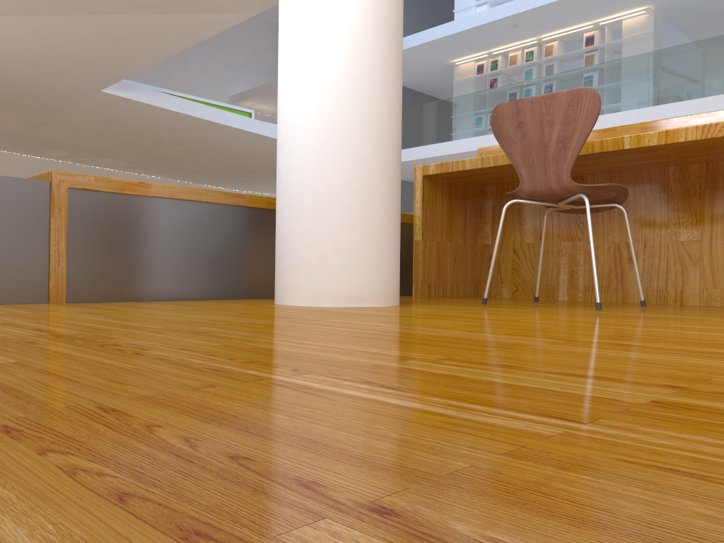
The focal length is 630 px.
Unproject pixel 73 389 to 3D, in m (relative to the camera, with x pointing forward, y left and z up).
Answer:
(0.53, 0.24, -0.10)

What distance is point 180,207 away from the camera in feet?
7.37

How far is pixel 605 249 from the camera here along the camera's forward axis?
2691 mm

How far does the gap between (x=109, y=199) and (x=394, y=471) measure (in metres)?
1.97

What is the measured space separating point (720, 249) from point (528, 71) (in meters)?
9.20

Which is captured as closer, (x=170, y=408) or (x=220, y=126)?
(x=170, y=408)

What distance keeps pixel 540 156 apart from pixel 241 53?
48.2ft

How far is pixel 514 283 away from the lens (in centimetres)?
300

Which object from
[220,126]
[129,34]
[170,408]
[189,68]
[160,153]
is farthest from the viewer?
[189,68]

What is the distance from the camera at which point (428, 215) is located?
2862 mm

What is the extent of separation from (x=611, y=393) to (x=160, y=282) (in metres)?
1.89

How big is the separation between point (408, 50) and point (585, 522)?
1176 cm

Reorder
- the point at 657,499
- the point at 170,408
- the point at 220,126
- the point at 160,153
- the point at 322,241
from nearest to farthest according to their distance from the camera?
1. the point at 657,499
2. the point at 170,408
3. the point at 322,241
4. the point at 220,126
5. the point at 160,153

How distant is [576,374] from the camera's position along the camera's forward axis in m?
0.65

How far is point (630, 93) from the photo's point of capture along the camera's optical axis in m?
8.51

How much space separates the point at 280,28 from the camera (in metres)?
2.09

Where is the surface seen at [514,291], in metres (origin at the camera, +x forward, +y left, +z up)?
(3.00, -0.73, -0.10)

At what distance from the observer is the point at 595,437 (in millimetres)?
395

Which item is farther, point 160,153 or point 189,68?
point 189,68

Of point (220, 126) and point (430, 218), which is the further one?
point (220, 126)

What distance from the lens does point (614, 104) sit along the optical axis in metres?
8.65

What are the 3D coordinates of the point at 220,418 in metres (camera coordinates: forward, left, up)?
(0.43, 0.10, -0.10)

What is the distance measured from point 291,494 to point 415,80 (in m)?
13.4
